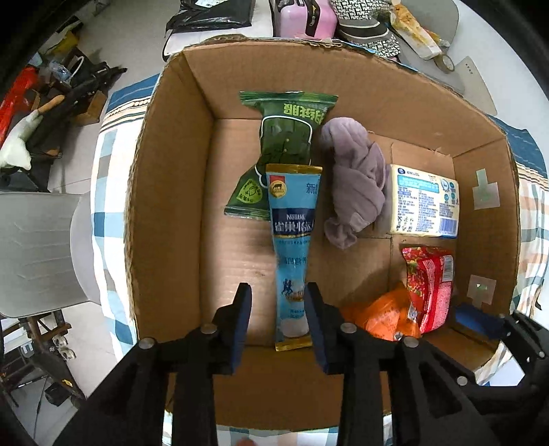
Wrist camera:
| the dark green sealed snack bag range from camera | 0.150 meters |
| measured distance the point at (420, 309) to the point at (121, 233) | 0.347 meters |
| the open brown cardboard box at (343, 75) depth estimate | 0.123 meters |
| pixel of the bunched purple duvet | Bunched purple duvet not visible |
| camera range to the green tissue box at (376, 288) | No green tissue box in view |
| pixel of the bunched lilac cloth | (357, 181) |
